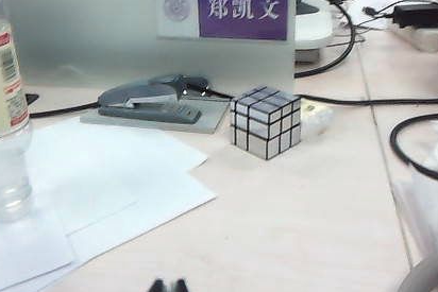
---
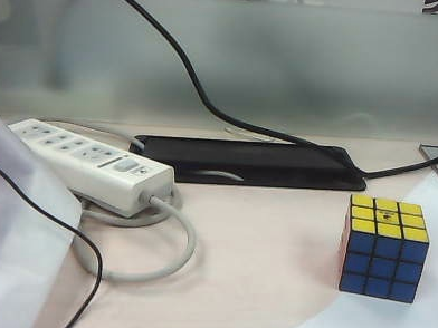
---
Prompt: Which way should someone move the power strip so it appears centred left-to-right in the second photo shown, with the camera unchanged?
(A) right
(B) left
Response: (A) right

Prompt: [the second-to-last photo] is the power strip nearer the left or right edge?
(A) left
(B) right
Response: (B) right

